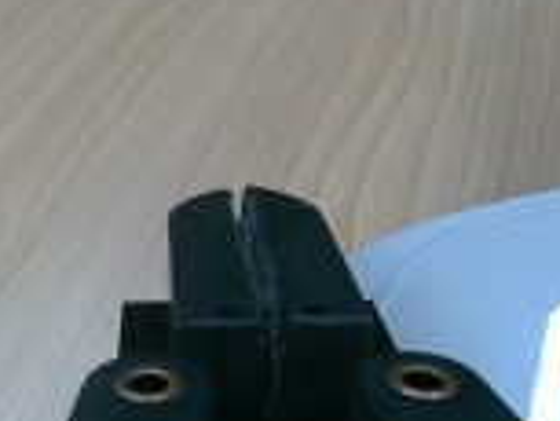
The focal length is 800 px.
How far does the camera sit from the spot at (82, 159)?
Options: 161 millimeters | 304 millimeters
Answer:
304 millimeters
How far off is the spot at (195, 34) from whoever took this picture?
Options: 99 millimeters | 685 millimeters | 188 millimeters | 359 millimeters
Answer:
359 millimeters
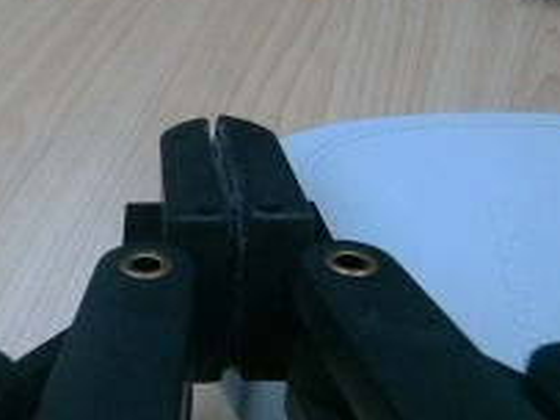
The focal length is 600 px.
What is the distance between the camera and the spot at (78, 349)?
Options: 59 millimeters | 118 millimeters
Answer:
59 millimeters
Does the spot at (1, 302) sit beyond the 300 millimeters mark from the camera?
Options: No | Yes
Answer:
No
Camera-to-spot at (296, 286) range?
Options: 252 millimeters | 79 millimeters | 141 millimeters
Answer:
79 millimeters
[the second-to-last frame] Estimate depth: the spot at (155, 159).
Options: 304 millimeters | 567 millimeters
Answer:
304 millimeters
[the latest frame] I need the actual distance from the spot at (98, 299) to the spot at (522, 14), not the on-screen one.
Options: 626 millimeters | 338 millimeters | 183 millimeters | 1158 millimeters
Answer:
338 millimeters
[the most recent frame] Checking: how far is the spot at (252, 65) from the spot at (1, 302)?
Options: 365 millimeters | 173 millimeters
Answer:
173 millimeters
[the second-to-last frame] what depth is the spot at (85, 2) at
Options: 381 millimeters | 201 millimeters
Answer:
381 millimeters
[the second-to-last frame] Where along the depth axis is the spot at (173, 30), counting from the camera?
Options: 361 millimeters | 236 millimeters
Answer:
361 millimeters
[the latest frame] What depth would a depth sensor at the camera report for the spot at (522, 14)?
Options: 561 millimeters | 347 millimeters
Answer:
347 millimeters
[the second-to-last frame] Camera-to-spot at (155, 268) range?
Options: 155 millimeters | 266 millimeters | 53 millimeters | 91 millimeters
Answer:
266 millimeters
